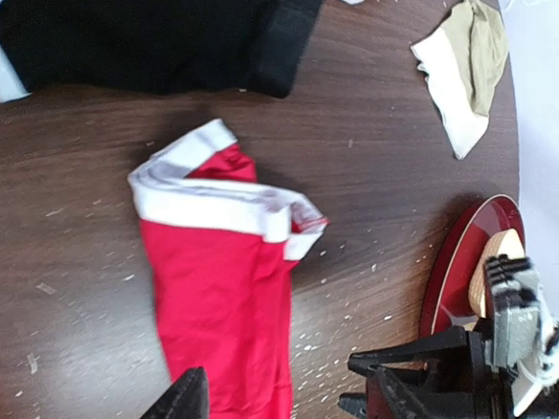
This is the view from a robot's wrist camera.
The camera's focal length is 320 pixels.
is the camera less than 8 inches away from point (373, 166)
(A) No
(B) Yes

(A)

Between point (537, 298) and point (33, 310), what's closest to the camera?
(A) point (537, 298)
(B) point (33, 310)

(A)

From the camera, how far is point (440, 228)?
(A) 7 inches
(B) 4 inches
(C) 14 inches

(C)

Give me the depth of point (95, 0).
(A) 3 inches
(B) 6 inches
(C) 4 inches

(B)

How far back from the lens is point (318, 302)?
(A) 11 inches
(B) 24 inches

(A)

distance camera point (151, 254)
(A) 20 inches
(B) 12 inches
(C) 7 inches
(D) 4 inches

(C)

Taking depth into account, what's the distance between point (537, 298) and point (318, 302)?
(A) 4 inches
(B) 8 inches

(B)

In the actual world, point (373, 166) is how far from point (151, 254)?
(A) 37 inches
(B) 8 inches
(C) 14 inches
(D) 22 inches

(B)

